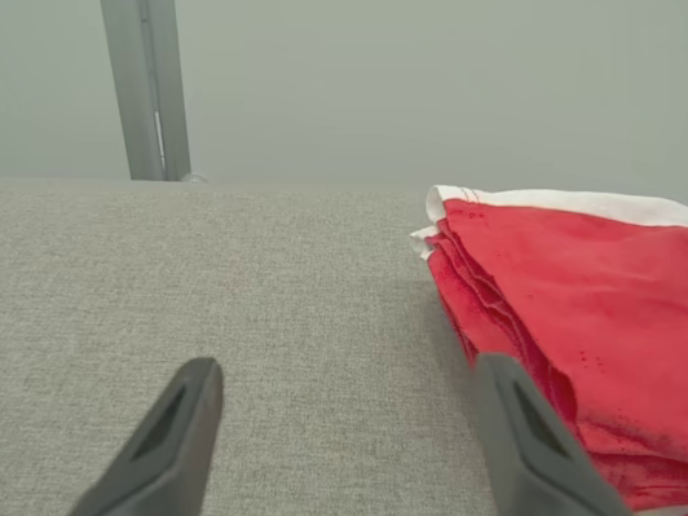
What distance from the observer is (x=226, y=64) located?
65.5 cm

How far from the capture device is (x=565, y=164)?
0.719 m

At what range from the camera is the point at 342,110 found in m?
0.682

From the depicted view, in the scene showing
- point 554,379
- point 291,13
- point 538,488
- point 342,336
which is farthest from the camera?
point 291,13

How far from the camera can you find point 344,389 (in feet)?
0.829

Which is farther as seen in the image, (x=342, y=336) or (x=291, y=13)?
(x=291, y=13)

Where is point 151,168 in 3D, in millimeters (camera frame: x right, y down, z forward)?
(-210, -96, 703)

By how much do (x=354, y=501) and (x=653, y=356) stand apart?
10.9 centimetres

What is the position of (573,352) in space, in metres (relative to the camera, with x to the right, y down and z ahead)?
(0.070, 0.029, 0.193)

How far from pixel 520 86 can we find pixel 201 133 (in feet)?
1.103

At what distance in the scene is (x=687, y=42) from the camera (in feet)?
2.162

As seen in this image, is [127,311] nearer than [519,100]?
Yes

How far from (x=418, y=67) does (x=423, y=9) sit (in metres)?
0.054

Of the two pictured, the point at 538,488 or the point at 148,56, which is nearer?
the point at 538,488

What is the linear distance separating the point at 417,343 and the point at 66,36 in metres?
0.521

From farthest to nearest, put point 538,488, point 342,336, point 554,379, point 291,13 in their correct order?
point 291,13 > point 342,336 > point 554,379 > point 538,488

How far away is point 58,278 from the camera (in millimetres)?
308

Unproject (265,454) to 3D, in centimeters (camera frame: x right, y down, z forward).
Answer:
(-2.8, 7.2, 22.3)

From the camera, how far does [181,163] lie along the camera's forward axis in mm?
707

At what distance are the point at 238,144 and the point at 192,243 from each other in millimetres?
374

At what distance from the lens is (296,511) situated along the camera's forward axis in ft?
0.670

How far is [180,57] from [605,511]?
650mm

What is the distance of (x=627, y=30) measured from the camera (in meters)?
0.652
